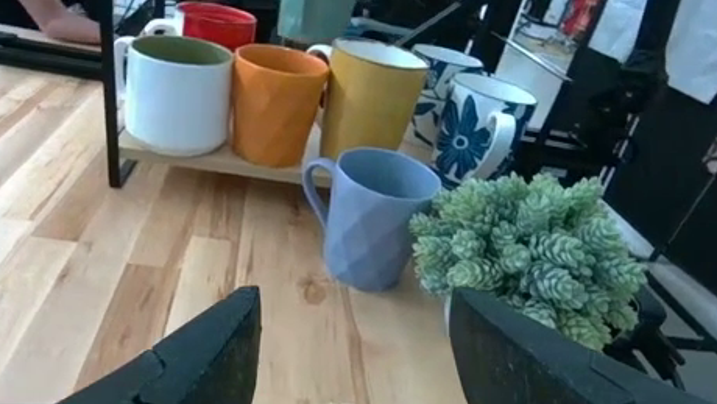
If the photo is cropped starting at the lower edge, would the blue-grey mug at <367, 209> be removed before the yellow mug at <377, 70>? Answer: Yes.
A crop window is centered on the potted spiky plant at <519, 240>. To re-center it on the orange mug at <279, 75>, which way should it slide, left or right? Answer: Left.
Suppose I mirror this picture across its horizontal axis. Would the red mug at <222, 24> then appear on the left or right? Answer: Left.
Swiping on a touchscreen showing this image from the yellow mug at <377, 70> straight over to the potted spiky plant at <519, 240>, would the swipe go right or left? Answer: Right.
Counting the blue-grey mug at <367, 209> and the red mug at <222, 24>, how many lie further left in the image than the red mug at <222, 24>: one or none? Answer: None.
